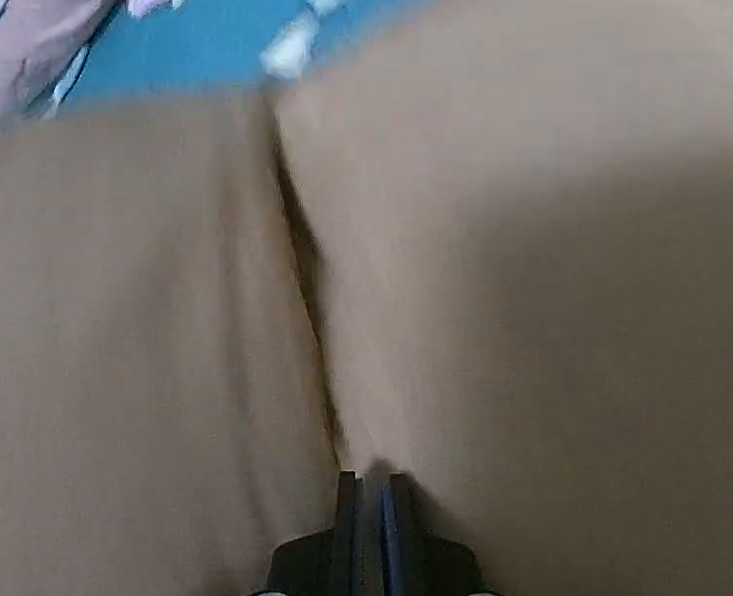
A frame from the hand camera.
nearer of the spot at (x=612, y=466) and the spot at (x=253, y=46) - the spot at (x=612, y=466)
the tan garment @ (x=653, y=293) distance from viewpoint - 3.7 inches
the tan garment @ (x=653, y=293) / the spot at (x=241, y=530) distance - 3.7 inches
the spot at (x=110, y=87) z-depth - 18.2 inches
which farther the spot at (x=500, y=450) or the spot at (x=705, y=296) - the spot at (x=500, y=450)
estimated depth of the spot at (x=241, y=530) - 4.6 inches
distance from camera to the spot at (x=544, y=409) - 4.2 inches
